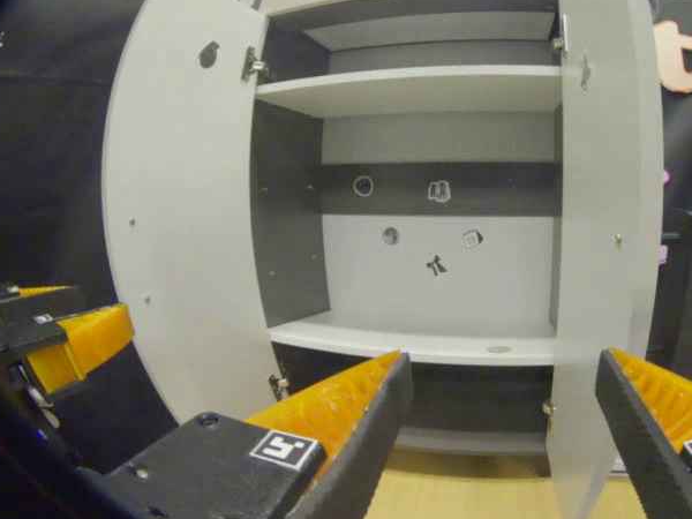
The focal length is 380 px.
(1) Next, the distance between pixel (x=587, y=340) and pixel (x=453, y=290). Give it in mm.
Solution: 558 millimetres or so.
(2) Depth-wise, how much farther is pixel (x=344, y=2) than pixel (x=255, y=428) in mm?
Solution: Around 357 millimetres deeper.
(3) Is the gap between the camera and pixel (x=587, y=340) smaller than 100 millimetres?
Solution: no
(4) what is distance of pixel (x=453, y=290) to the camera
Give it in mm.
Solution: About 837 millimetres from the camera.
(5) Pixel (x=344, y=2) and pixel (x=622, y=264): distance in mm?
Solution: I get 563 millimetres.
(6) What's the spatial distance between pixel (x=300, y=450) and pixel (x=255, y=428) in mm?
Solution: About 18 millimetres, straight-line.
